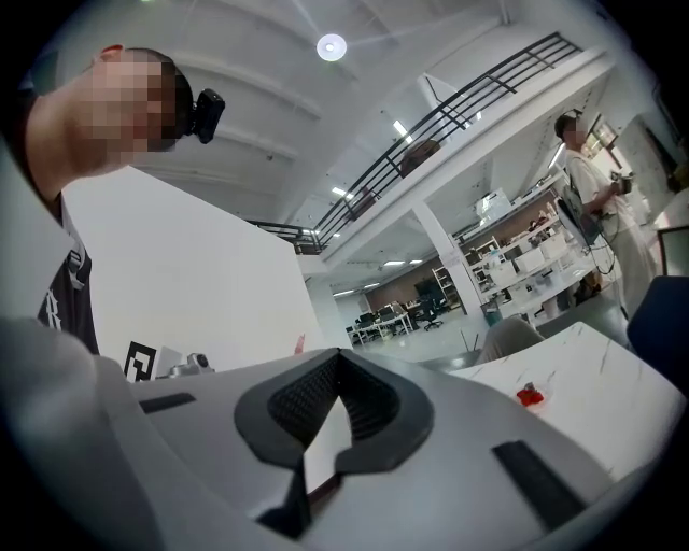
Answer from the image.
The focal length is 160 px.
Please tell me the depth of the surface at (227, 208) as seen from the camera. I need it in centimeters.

The camera is 471.1 cm from the surface at (227, 208).

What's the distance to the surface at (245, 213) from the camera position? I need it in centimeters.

Close to 521.4 cm.

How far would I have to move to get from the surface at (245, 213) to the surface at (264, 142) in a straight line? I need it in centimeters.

About 270.9 cm, straight-line.

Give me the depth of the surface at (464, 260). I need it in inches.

77.2 in from the camera.

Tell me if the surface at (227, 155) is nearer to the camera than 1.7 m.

Nope.

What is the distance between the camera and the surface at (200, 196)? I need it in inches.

Maybe 151.4 in.

